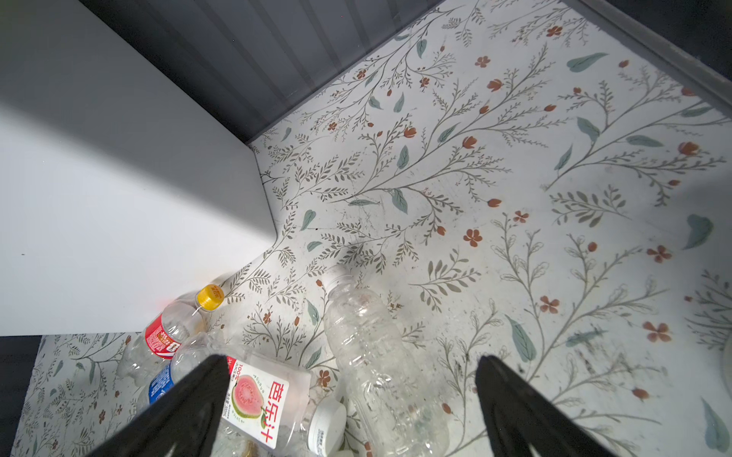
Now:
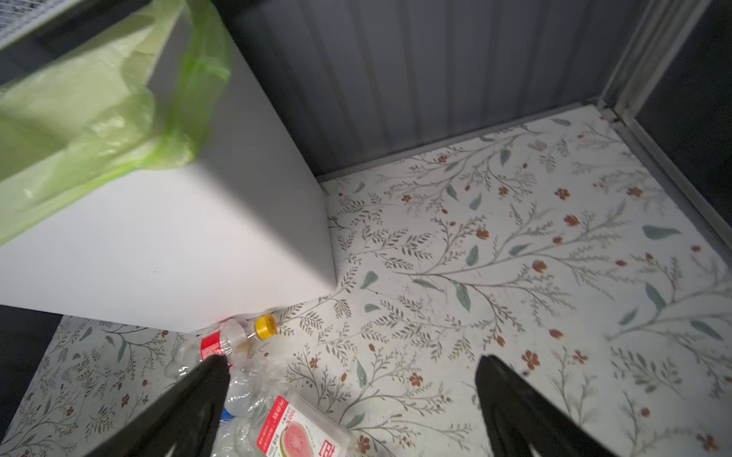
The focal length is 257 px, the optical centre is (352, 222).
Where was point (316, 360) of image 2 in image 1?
[269, 314]
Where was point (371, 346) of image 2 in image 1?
[318, 282]
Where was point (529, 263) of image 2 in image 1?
[459, 143]
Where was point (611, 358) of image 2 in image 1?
[552, 206]
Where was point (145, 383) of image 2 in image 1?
[118, 393]
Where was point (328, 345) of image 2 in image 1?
[278, 296]
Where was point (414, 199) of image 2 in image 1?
[340, 124]
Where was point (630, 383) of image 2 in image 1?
[574, 223]
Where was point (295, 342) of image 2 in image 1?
[247, 304]
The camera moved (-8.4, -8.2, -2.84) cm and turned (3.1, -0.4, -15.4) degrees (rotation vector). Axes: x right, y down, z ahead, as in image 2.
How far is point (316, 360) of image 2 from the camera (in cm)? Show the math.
Match in image 1: (269, 314)
Lens distortion: small, but non-square pixels can throw off triangulation
Estimated depth ~ 35.6 cm
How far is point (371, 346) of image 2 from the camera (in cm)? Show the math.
Match in image 1: (318, 282)
Lens distortion: small, but non-square pixels can throw off triangulation
Estimated depth ~ 34.1 cm
